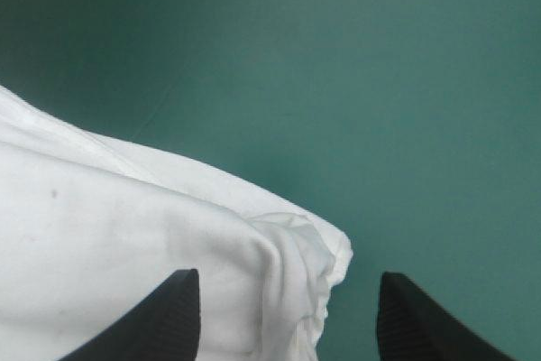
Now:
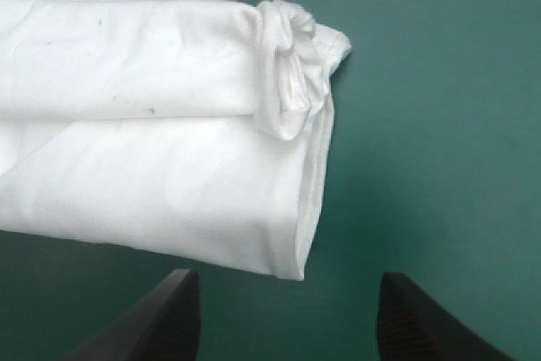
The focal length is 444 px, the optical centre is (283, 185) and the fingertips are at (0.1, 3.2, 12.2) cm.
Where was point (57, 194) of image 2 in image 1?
out of view
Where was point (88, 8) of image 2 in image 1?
[41, 169]
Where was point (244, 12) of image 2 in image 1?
[257, 243]
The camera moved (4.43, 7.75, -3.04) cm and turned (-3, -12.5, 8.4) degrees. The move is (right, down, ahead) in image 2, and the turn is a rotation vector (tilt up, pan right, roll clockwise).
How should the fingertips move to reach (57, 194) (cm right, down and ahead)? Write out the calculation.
Match in image 1: out of view, so can't triangulate
Estimated depth ≈ 20.8 cm
Right of the camera = (x - centre x) * depth / focal length = (57 - 283) * 20.8 / 444 = -10.6 cm
Down from the camera = (y - centre y) * depth / focal length = (194 - 185) * 20.8 / 444 = 0.4 cm
Offset = (right, down, depth) - fingertips = (-10.6, 0.4, 20.8) - (0.1, 3.2, 12.2) = (-10.7, -2.8, 8.6) cm
Between the fingers? no
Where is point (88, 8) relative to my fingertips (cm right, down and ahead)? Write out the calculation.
Match in image 1: (41, 169)
Lens distortion: small
Without the rotation = (41, 169) rotated by (3, 12.5, -8.4) degrees = (153, 174)
Disparity in y = 174 - 8 = 166 px
Pixels from centre = 174 - 185 = -11 px
Depth = (focal length * move down - pixels from centre * move ahead) / disparity = (444 * 7.75 - (-11) * (-3.04)) / 166 = (3441 - 33.44) / 166 = 3407.56 / 166 = 20.5 cm
Right of the camera = (x - centre x) * depth / focal length = (88 - 283) * 20.5 / 444 = -9.0 cm
Down from the camera = (y - centre y) * depth / focal length = (8 - 185) * 20.5 / 444 = -8.2 cm
Offset = (right, down, depth) - fingertips = (-9.0, -8.2, 20.5) - (0.1, 3.2, 12.2) = (-9.1, -11.4, 8.3) cm
Between the fingers? no
